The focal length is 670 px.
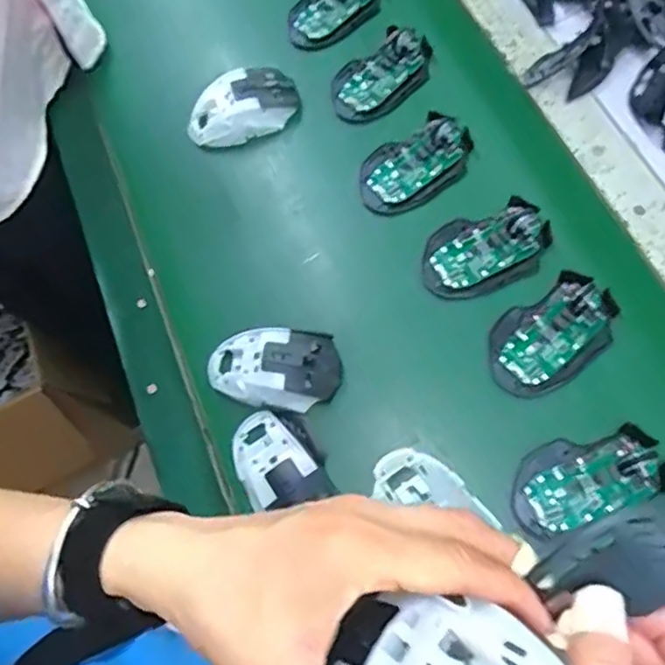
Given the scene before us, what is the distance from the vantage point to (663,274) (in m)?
0.563

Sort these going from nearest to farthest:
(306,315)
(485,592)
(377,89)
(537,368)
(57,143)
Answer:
(485,592), (537,368), (306,315), (377,89), (57,143)

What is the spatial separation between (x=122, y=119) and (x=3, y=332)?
61.2 centimetres

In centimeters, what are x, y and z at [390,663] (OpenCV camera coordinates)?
(2.0, 11.3, 22.8)

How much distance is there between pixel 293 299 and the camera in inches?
24.21

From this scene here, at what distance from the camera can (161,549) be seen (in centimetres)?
25.4

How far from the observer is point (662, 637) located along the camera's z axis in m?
0.246

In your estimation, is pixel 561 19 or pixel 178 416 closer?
pixel 178 416

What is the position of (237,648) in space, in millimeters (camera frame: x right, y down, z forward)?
(-33, 109, 230)

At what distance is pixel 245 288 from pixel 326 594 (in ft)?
1.435

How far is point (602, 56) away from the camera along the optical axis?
0.642 m

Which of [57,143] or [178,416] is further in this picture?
[57,143]

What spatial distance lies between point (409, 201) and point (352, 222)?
0.056m

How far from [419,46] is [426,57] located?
0.013 meters

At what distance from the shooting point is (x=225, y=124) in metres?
0.669

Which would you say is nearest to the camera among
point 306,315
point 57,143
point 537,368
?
point 537,368

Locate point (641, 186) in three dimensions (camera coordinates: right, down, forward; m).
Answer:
(0.276, -0.130, 0.596)

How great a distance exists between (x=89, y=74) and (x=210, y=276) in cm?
28.9

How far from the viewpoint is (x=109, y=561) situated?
259 mm

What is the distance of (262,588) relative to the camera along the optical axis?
0.231m

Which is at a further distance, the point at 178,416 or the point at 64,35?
the point at 64,35

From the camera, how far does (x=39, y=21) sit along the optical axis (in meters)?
0.675

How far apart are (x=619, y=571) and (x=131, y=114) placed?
0.676 m
